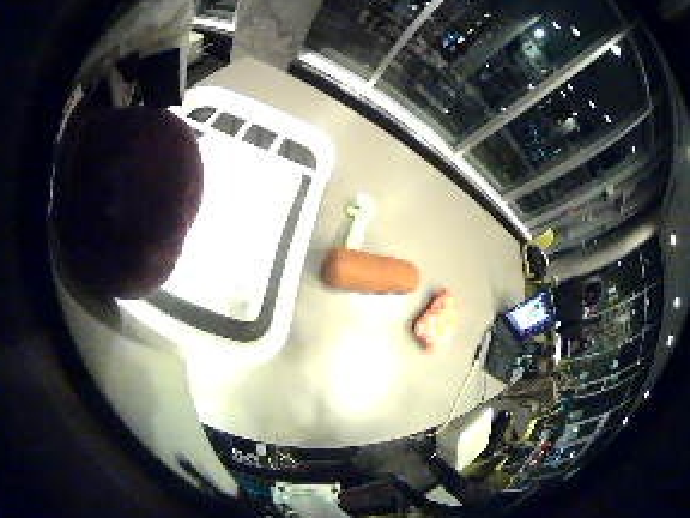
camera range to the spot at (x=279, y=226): 0.322 m.
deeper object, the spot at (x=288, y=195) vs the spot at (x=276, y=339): The spot at (x=288, y=195).
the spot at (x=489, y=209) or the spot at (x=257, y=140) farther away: The spot at (x=489, y=209).
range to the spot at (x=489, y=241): 0.725 m.
